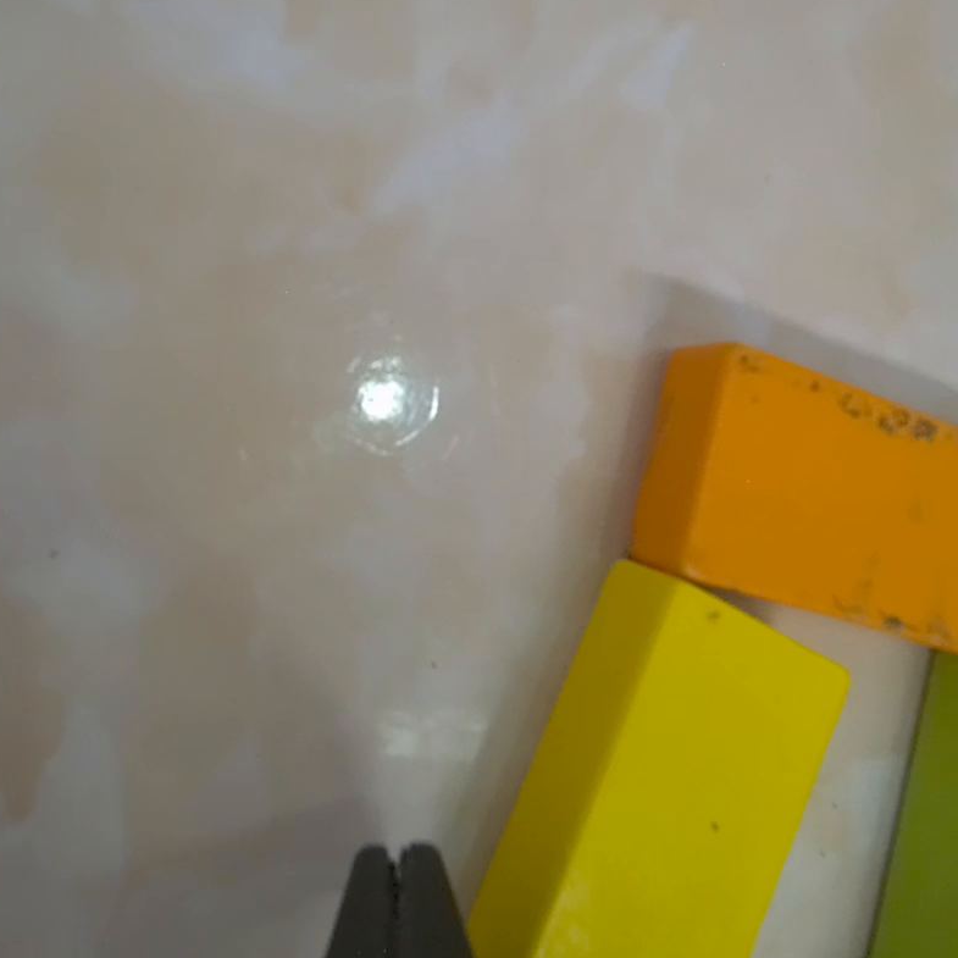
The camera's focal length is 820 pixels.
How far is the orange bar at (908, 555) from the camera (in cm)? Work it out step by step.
Actual size ≈ 2.7 cm
Edge pixels: (888, 630), (945, 423)
Apparent size = √((945 - 888)² + (630 - 423)²) = 215 px
Depth = focal length × actual size / apparent size = 820 × 2.7 / 215 = 10.3 cm
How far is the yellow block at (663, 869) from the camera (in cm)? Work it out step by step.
Actual size ≈ 3.3 cm
Edge pixels: (512, 813), (766, 908)
Apparent size = √((766 - 512)² + (908 - 813)²) = 271 px
Depth = focal length × actual size / apparent size = 820 × 3.3 / 271 = 10.0 cm
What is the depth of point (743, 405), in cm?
10.1
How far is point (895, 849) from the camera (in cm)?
12.5
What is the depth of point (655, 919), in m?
0.098
